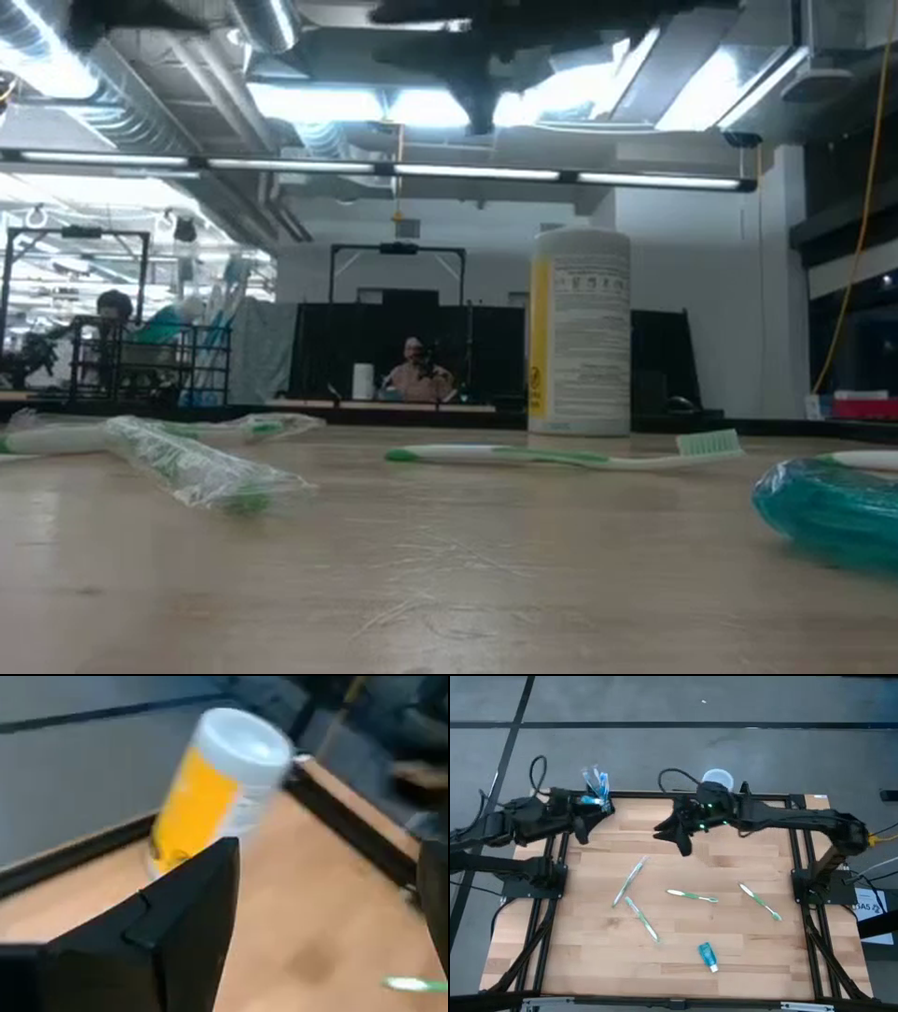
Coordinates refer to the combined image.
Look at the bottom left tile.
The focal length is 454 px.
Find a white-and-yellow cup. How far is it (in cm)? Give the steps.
Pixel: (209, 789)
Edge pixels: (174, 779), (257, 821)
Apparent size = √((257 - 174)² + (821 - 779)²) = 93 px
Physical size ≈ 10.4 cm
Distance = focal length · physical size / apparent size = 454 · 10.4 / 93 = 50.8 cm
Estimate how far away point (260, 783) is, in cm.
47.1
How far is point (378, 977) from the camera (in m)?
0.591
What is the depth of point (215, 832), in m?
0.498
